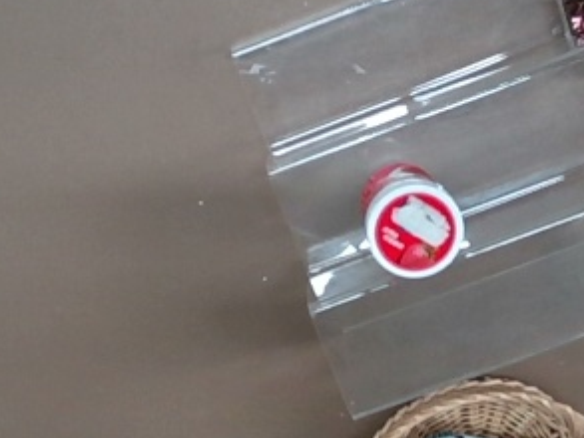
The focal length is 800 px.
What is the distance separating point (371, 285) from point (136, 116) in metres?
0.207

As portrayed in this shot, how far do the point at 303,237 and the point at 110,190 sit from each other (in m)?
0.145

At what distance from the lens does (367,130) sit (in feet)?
1.839

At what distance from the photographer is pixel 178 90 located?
0.569 metres

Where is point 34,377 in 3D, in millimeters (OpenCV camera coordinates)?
(-197, 123, 629)

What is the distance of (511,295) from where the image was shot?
1.601 ft

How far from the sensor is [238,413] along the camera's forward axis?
0.625m

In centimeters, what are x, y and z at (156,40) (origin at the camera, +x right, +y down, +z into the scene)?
(-9.4, -12.5, 56.1)

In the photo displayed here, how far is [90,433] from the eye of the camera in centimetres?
63.7

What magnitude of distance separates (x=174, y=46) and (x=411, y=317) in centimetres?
25.0

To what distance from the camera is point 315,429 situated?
627mm

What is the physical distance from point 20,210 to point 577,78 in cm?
41.4

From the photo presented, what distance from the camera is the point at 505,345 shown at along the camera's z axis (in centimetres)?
49.2

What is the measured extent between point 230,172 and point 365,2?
0.506ft

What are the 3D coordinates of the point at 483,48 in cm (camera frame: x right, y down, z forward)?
(13.4, -12.0, 54.7)

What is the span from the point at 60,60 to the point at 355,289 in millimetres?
261

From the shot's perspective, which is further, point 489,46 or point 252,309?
point 252,309

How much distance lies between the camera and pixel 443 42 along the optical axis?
0.547 meters

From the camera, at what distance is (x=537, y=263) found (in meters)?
0.486

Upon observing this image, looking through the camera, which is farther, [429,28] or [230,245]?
[230,245]

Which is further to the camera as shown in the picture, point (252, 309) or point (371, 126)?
point (252, 309)
